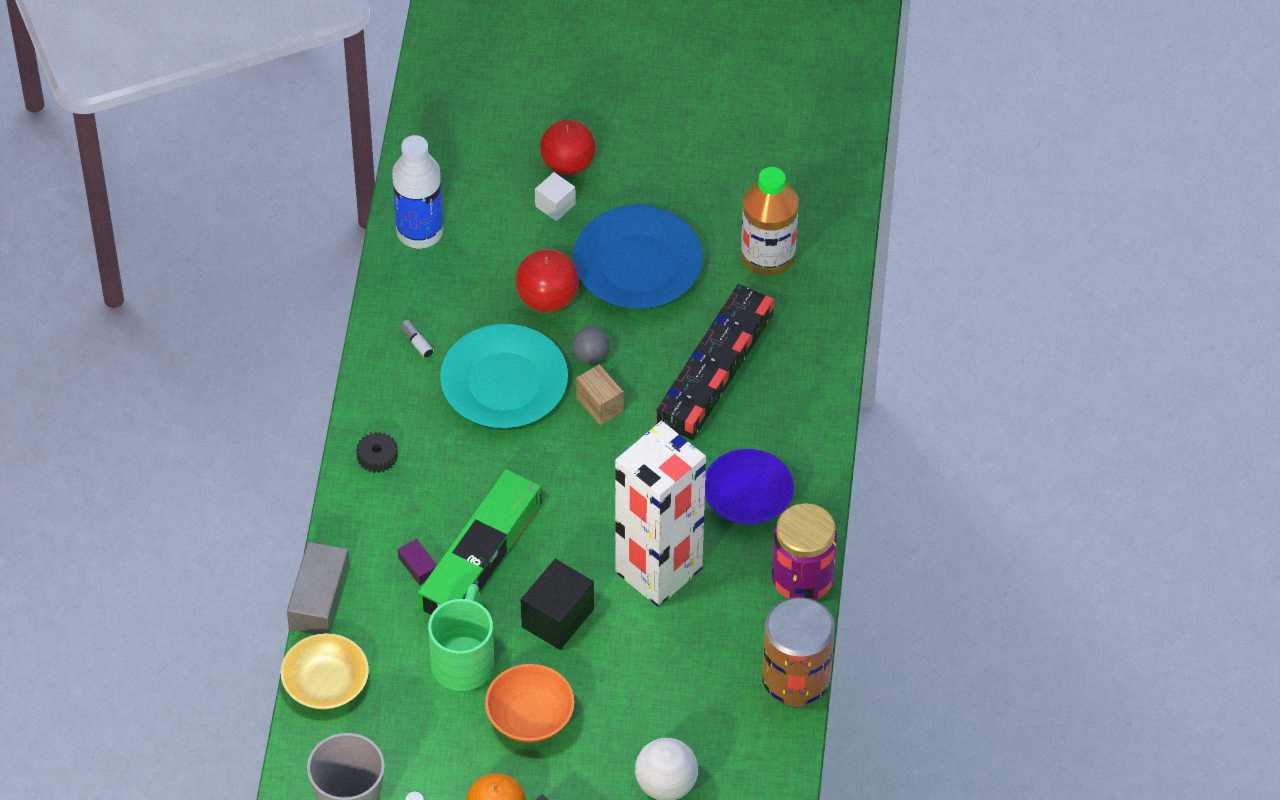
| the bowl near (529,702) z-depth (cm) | 450 |
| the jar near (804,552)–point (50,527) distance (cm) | 154 |
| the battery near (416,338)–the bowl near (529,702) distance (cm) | 49 |
